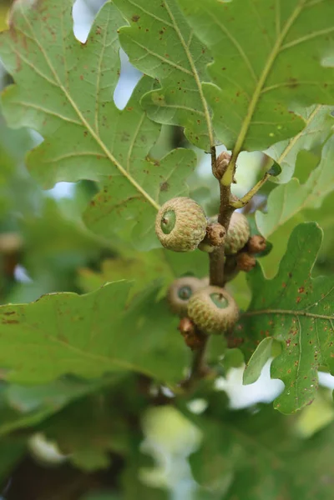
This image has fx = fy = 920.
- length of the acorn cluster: 0.038 m
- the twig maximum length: 0.068 m
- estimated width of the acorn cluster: 0.024 m
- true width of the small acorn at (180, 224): 0.015 m
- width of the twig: 0.003 m
